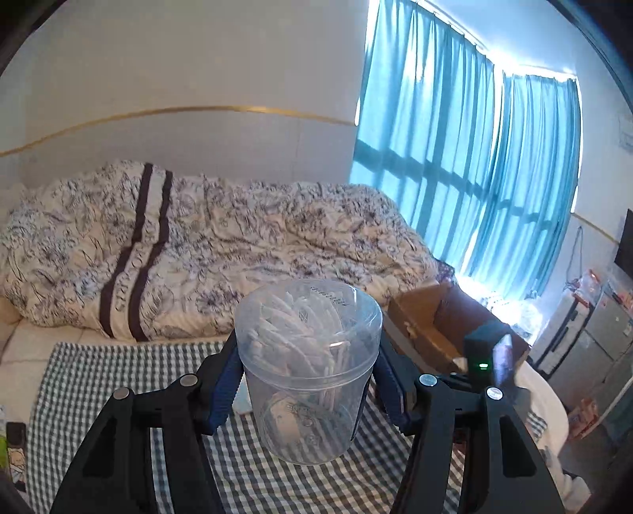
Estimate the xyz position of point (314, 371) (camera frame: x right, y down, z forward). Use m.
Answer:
(0.003, 0.035, 0.081)

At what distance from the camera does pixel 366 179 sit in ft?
4.649

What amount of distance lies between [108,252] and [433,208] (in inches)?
80.61

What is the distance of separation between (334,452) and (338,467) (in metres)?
0.280

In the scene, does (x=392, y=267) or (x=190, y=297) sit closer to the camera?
(x=190, y=297)

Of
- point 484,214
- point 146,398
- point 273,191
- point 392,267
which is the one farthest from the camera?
point 484,214

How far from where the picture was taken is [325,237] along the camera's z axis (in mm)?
756

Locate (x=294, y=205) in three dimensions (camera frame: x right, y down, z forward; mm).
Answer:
(-41, -228, 815)

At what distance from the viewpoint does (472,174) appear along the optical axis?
1.649 m

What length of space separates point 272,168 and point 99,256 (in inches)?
35.09

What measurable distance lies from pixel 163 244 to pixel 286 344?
2.336 feet

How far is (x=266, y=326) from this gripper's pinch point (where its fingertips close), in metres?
0.046

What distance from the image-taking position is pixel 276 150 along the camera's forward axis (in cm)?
110.0

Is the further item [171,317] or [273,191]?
[273,191]

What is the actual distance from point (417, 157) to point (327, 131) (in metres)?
0.719

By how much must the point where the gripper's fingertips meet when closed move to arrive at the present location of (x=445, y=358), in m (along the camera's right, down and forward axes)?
(0.216, 0.101, 0.188)

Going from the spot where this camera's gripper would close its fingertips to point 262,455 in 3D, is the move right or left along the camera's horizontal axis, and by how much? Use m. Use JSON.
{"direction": "left", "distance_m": 0.068}

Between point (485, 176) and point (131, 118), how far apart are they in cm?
268.2

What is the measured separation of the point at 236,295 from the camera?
54.0 cm

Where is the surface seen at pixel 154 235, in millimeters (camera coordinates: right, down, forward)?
(-464, -110, 636)

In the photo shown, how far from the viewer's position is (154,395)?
2.58 inches

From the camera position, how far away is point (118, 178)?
576 mm

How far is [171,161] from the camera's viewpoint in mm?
943

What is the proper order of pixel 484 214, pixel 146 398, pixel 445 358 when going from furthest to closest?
pixel 484 214 > pixel 445 358 > pixel 146 398

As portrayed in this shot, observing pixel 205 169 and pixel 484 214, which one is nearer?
pixel 205 169

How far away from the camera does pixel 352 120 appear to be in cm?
113.9

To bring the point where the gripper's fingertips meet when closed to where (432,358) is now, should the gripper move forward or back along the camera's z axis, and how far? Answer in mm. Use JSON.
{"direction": "forward", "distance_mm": 212}
